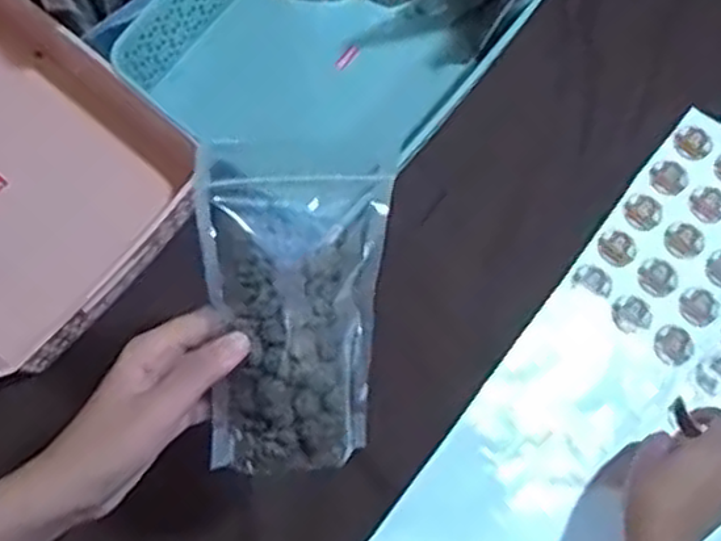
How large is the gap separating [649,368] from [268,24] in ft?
1.374

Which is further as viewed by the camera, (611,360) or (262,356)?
(611,360)

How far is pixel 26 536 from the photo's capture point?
0.408m

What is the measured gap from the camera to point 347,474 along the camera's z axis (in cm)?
65.3

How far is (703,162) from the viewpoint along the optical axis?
0.725m

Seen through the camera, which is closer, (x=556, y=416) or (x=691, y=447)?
(x=691, y=447)

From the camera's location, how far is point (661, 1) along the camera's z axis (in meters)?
0.770

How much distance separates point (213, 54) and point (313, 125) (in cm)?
10.6

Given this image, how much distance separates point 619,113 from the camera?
73.9 cm

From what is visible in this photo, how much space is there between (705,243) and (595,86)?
161mm

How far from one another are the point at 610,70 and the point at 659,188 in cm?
11.3

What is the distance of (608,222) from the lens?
70.7 centimetres

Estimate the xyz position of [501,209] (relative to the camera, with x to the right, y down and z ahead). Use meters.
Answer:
(0.115, -0.050, 0.719)

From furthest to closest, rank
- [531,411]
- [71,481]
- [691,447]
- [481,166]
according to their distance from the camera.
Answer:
[481,166] > [531,411] > [691,447] > [71,481]

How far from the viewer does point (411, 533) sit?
64.4cm

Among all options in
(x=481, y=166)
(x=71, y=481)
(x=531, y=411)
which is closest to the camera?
(x=71, y=481)

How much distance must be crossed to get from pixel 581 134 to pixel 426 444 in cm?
28.9

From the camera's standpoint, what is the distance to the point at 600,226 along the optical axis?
705 millimetres

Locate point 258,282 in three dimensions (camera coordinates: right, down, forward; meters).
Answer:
(-0.049, 0.006, 0.414)

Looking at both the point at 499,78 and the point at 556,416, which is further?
the point at 499,78

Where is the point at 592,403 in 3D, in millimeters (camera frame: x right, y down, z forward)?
(177, 101, 668)

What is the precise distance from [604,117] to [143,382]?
1.577 ft

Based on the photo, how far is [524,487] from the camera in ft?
2.137
